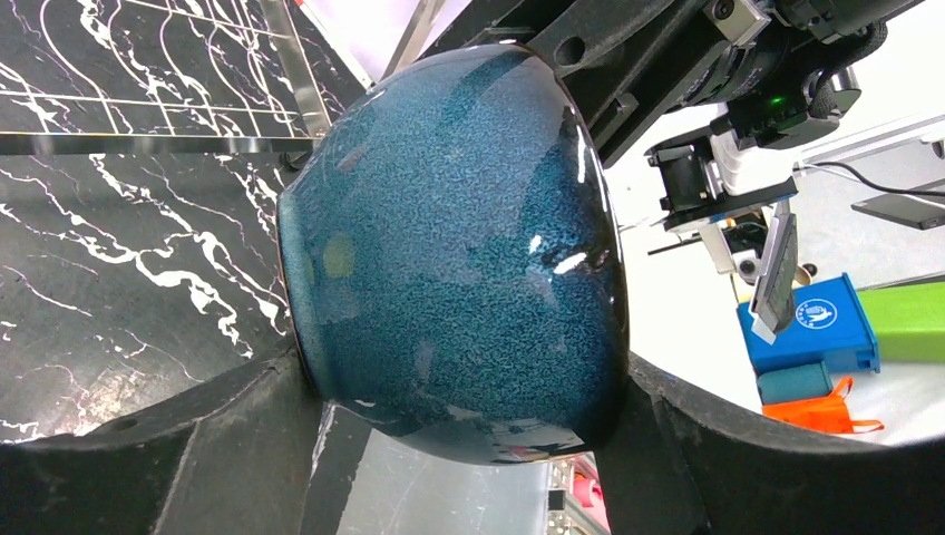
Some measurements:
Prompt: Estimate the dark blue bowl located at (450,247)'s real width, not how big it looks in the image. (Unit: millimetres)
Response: About 72 millimeters, judging by the image.

